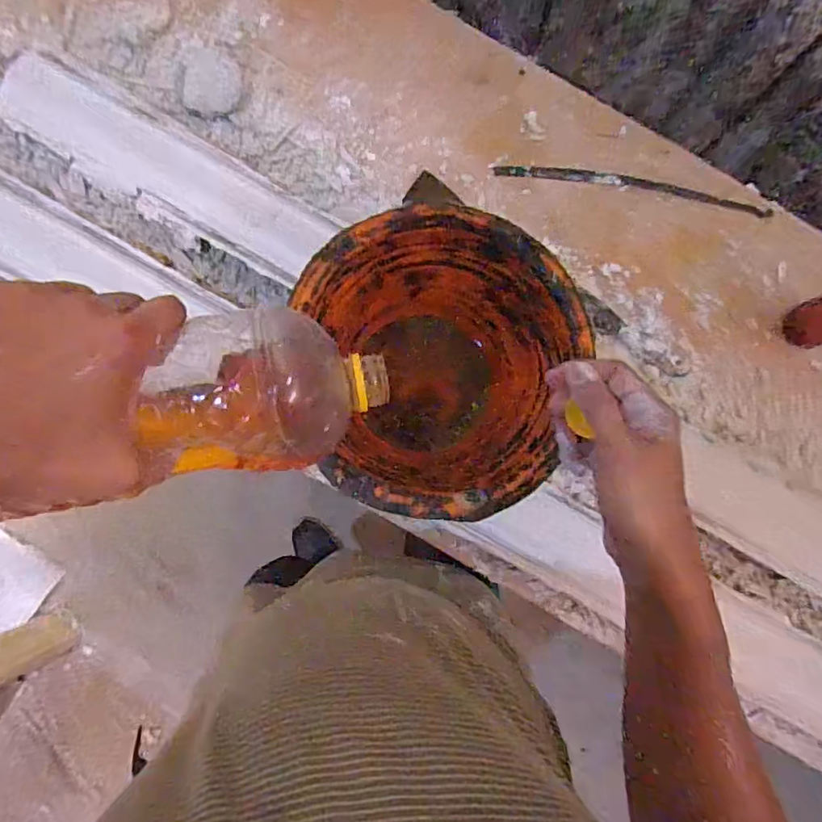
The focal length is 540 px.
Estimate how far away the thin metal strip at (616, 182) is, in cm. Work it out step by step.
Edges: (498, 166), (773, 210)
True size ≈ 35.7 cm
Size in pixels = √((773 − 498)² + (210 − 166)²) = 278 px
Depth = focal length × true size / size in pixels = 540 × 35.7 / 278 = 69.3 cm
